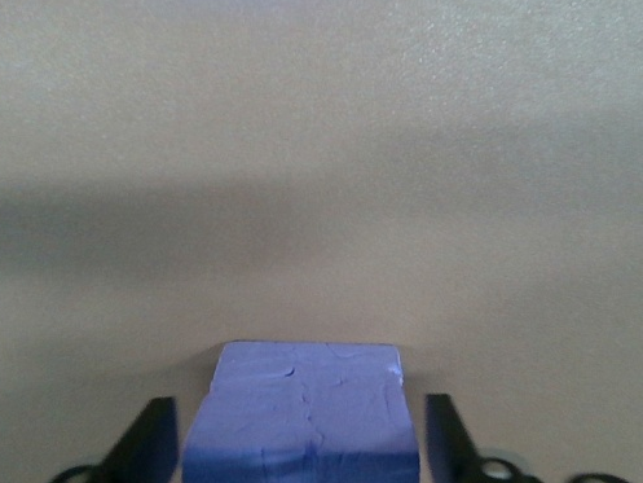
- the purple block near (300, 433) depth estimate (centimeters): 12.9
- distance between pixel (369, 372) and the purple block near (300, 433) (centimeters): 3.5
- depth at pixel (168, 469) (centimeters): 14.7
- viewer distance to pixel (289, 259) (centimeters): 16.6
